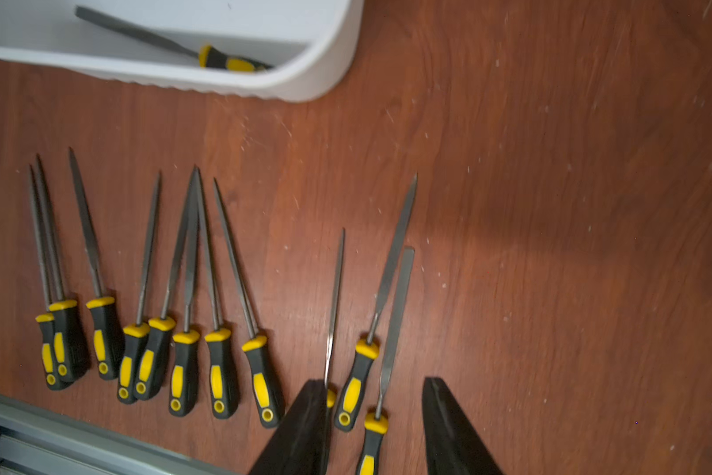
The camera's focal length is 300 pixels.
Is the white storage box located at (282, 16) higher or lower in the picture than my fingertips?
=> higher
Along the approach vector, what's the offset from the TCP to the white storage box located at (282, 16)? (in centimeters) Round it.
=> 18 cm
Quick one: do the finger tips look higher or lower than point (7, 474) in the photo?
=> higher
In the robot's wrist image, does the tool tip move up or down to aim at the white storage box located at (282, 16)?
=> up
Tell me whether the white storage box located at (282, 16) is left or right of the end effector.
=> left
